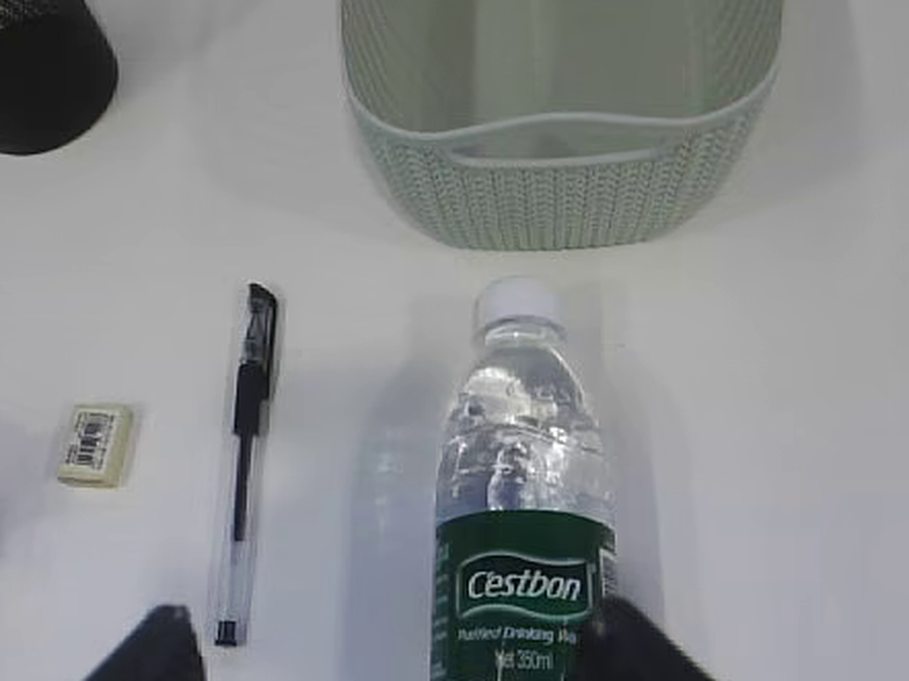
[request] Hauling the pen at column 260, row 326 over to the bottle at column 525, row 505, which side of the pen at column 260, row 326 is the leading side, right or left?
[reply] Right.
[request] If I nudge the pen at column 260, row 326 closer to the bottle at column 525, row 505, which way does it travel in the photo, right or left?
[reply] Right.
